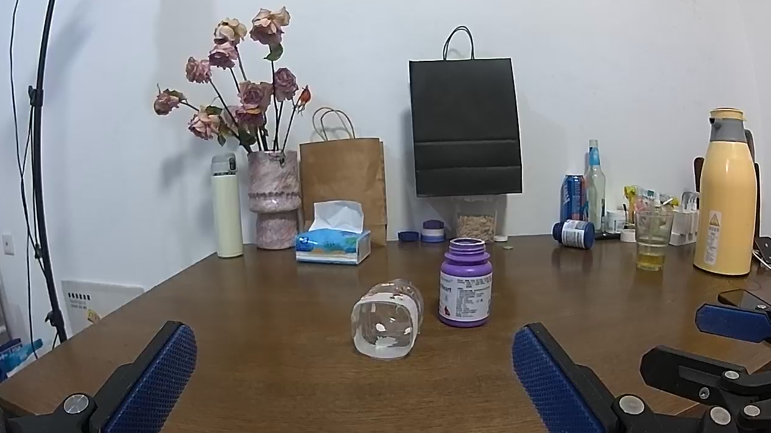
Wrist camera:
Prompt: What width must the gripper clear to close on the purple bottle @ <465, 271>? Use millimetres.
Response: 60 mm

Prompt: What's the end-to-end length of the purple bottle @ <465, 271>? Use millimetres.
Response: 105 mm

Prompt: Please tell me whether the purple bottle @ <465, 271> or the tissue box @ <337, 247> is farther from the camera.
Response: The tissue box

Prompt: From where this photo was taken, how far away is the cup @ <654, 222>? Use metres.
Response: 0.524 m

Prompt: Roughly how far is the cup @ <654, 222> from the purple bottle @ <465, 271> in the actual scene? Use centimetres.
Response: 44.7 cm

